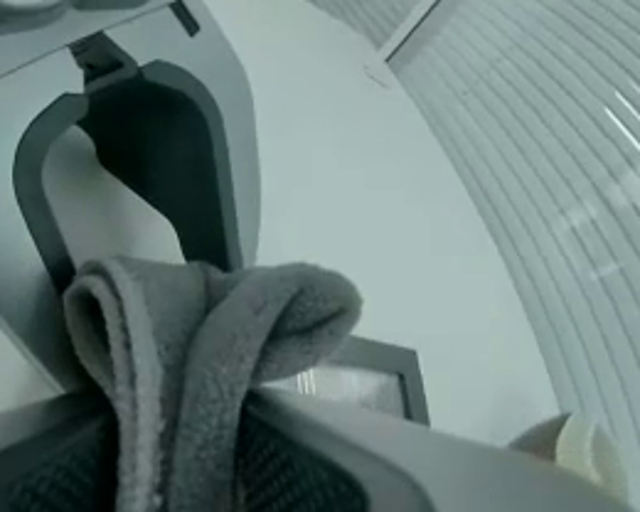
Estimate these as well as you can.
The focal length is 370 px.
### So is pixel x=523, y=311 further from the camera than 0.8 m, would you say? Answer yes or no.
no

### Seen from the camera, which is farther off, pixel x=269, y=121 or the cloth seen at x=200, y=348?
pixel x=269, y=121

### Compute the depth of pixel x=45, y=257 in camera coordinates. Use metres. Just the number.
0.069

### Is pixel x=503, y=208 less than 0.2 m from the camera? Answer yes or no.
no

### Is the distance from the camera to pixel x=488, y=99 greater than the distance to pixel x=40, y=8? Answer yes or no.
yes

### What's the camera depth reading for pixel x=1, y=311 in metres? Just the number.
0.062

